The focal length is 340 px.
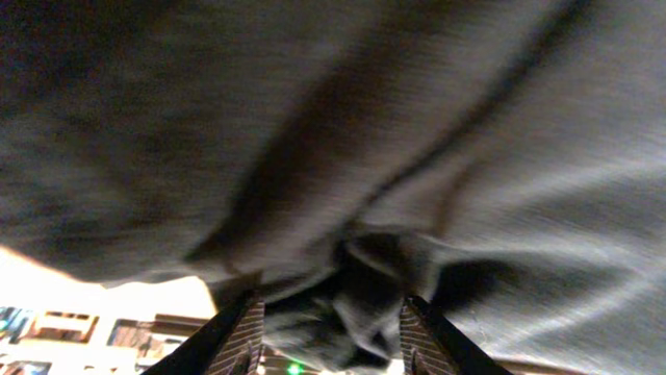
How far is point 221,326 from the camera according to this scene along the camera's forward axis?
7.0 centimetres

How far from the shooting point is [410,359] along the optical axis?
0.272 feet

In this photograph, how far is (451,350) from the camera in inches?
2.45

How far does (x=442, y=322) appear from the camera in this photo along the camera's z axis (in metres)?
0.07

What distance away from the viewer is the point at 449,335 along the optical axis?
0.07m

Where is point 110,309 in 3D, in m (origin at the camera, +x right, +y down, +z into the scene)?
(-0.240, 0.130, 0.359)

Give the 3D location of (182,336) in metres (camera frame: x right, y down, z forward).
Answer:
(-0.155, 0.152, 0.344)

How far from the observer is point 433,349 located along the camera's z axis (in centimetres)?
6.8

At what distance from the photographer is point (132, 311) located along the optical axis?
36.1 centimetres

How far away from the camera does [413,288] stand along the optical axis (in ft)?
0.33

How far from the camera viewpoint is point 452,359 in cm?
5.9
